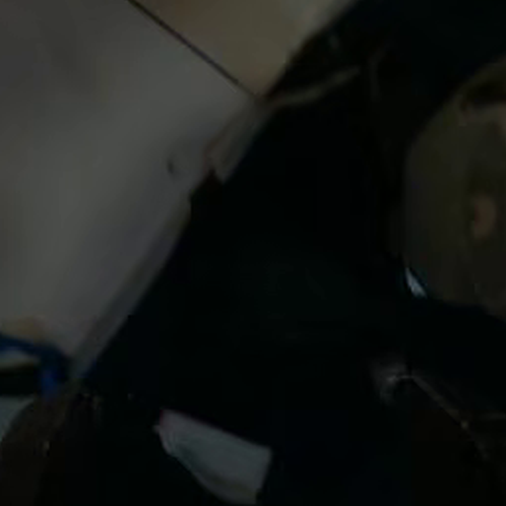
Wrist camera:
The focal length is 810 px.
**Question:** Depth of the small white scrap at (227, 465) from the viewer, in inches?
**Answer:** 22.1 in

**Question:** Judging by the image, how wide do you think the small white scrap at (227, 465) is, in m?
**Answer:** 0.040 m

